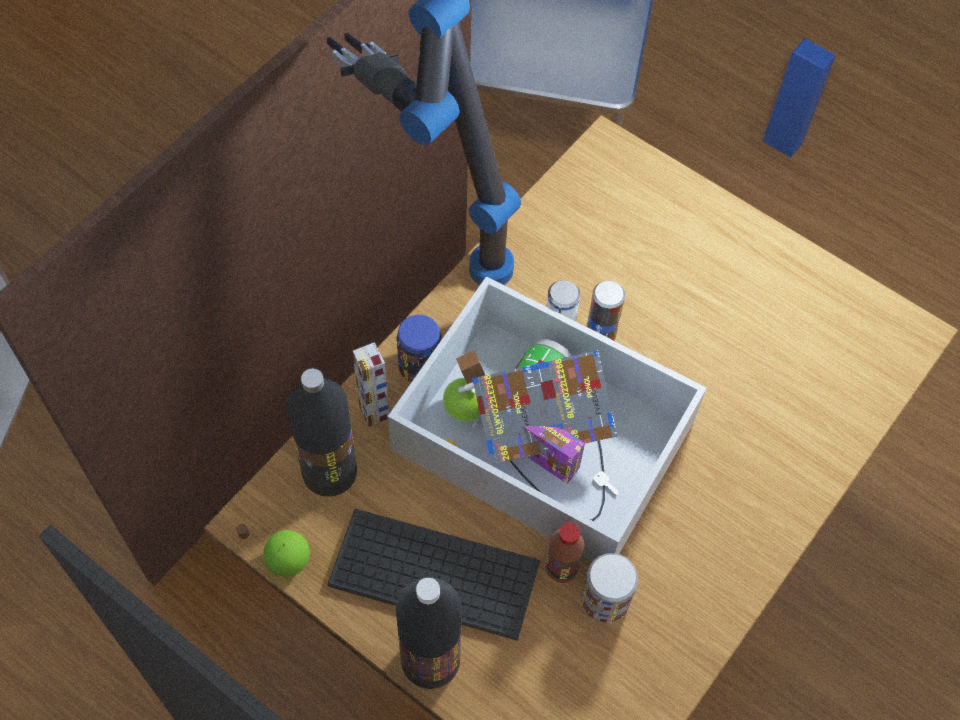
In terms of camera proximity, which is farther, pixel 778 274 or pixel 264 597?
pixel 264 597

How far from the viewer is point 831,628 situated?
2.785 metres

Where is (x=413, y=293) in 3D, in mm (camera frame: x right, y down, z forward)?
(-159, -159, 3069)

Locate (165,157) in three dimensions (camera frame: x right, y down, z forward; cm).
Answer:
(-47.8, -30.8, 194.8)

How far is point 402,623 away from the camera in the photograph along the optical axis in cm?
168.9

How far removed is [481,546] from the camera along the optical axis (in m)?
1.983

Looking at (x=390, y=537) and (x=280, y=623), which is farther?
(x=280, y=623)

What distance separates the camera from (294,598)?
1.950 meters

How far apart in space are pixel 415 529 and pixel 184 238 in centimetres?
61.1

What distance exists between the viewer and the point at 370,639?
1921mm

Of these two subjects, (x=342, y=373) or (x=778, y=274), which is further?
(x=342, y=373)

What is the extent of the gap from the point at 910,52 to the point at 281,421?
208.3 centimetres

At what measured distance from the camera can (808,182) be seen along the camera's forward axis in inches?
133.23

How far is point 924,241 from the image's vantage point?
3299mm

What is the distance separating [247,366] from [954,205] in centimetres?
192.9

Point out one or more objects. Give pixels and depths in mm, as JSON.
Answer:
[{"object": "jar", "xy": [416, 344], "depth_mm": 2044}, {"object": "bottle", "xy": [322, 434], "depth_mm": 1842}]

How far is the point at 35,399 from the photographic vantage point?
3015mm

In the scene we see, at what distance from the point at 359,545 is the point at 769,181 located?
1.856 metres
